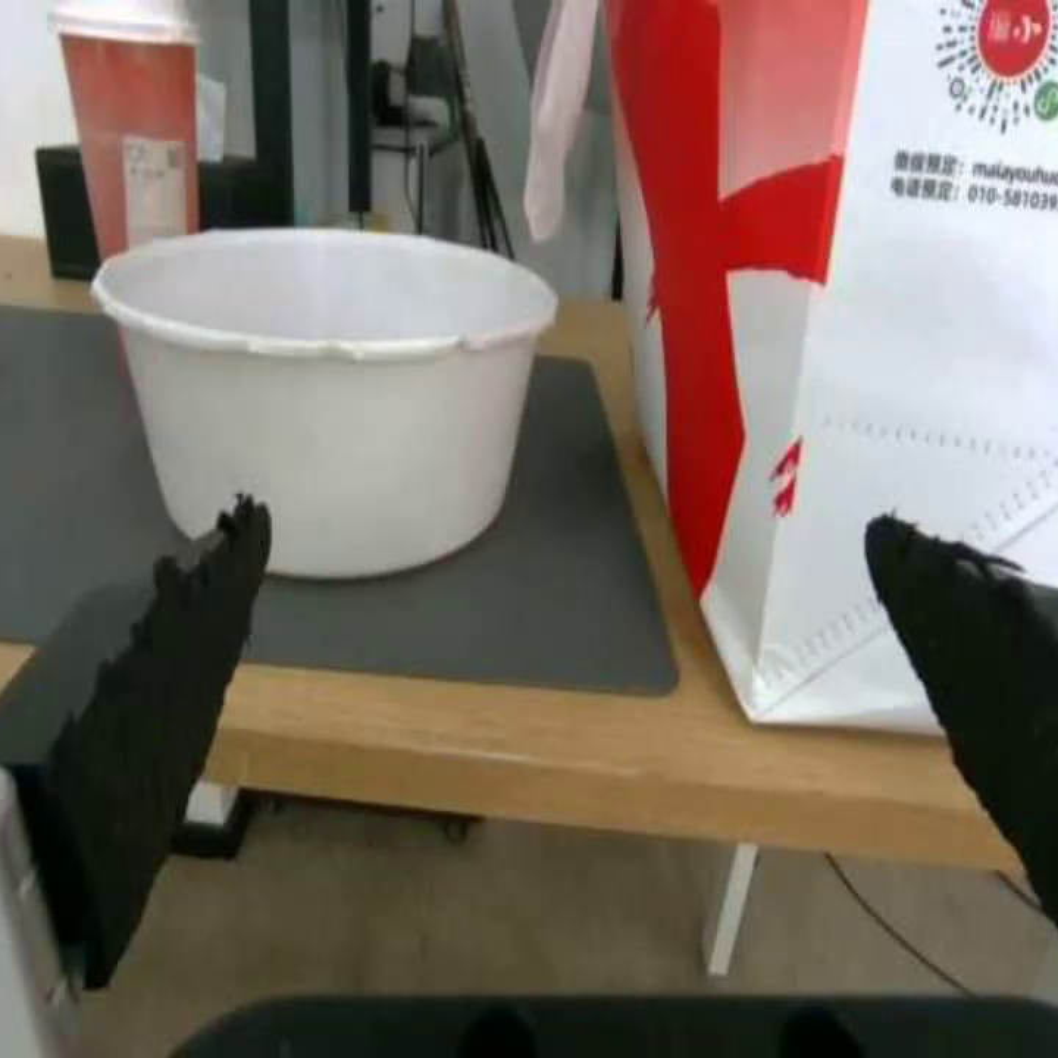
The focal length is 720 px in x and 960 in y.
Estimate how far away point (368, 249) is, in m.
0.48
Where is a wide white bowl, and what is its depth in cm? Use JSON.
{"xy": [337, 376], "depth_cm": 28.8}
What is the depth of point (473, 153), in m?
2.71
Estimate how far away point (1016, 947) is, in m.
1.21
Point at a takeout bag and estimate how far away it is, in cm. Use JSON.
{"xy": [889, 203], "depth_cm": 23.6}
